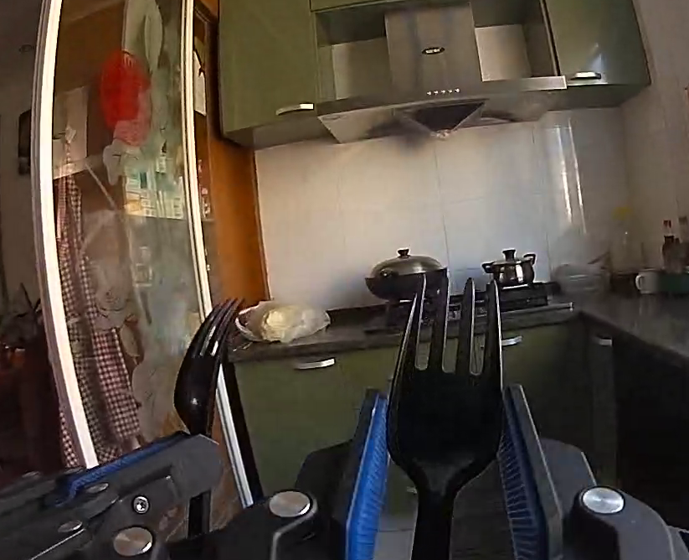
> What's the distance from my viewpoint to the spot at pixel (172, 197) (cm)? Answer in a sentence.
The spot at pixel (172, 197) is at a depth of 164.6 centimetres.
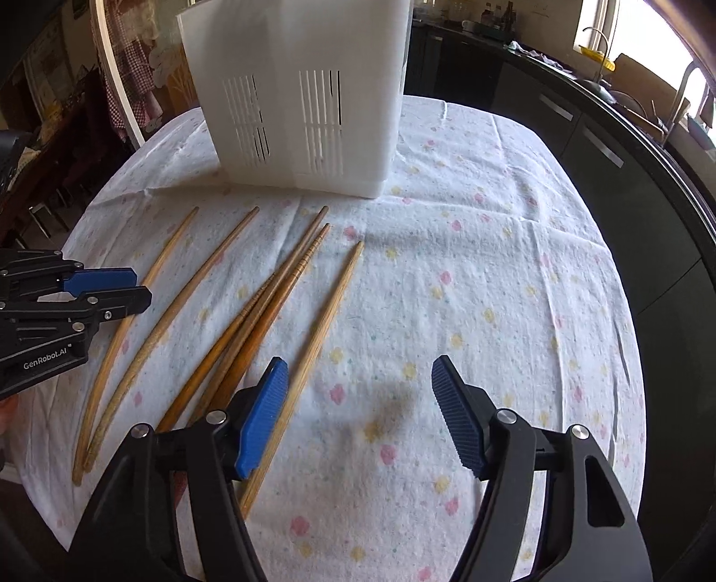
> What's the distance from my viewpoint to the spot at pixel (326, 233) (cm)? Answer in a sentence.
The spot at pixel (326, 233) is at a depth of 17.3 centimetres.
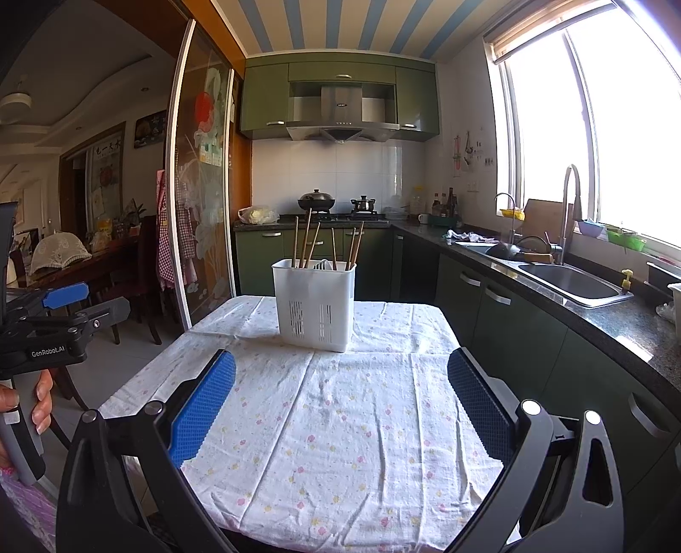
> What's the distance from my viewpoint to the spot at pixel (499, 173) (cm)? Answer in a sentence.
The spot at pixel (499, 173) is at a depth of 137.4 centimetres.
